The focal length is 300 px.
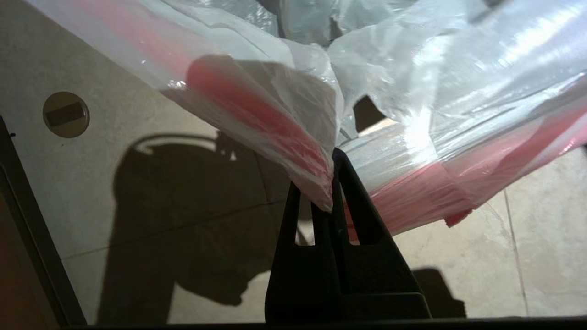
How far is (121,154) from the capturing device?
1.319 ft

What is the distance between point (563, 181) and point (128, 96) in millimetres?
598

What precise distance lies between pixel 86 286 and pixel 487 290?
585 mm

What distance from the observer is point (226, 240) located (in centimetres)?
41.2

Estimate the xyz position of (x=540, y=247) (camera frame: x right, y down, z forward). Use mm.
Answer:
(351, 114, 416)

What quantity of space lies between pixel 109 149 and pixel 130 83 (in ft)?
0.310

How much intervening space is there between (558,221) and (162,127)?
561 millimetres

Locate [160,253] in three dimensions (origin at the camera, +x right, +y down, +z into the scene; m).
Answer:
(-0.188, 0.121, 0.418)

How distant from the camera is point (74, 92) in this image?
393mm

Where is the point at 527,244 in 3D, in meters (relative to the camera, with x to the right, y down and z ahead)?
(0.332, 0.110, 0.415)

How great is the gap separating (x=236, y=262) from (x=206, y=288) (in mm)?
61

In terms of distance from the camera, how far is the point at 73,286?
429 mm

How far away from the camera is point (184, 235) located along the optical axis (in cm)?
41.3

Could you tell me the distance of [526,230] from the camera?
1.351 ft

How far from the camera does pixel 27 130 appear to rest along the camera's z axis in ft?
1.315

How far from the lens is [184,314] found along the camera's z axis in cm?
42.9

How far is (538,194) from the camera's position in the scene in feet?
1.323

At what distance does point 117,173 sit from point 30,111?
14.2 cm
